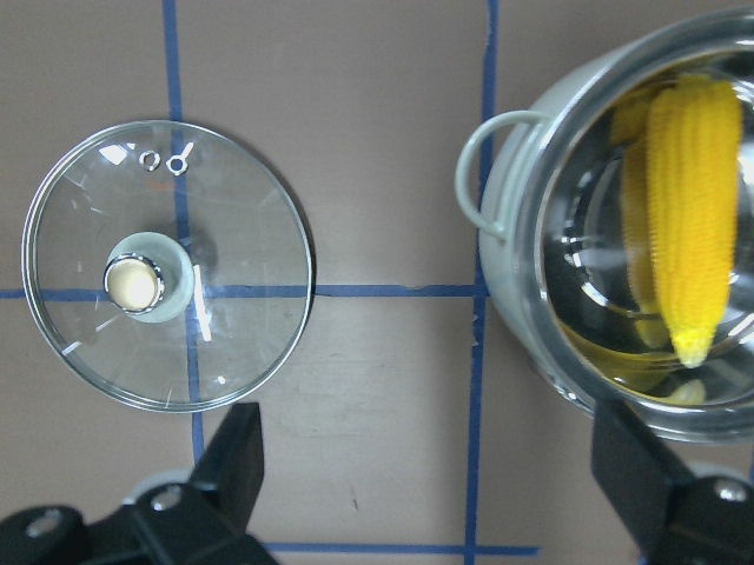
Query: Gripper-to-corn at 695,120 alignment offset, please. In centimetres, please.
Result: right 16.7; up 9.7
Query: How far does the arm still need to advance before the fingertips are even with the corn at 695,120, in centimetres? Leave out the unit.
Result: 19.4
